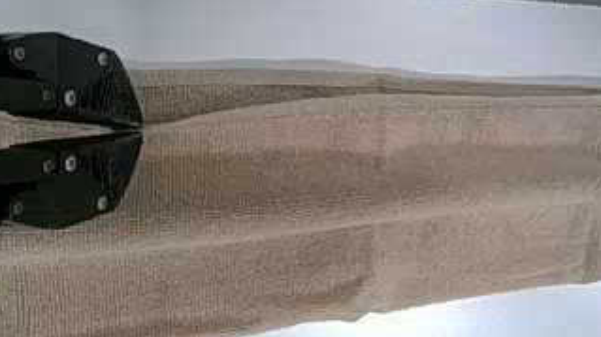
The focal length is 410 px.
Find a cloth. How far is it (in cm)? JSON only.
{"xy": [343, 194], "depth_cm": 23.9}
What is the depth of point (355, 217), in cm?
24.1
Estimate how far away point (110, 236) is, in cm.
20.7
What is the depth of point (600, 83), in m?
0.302
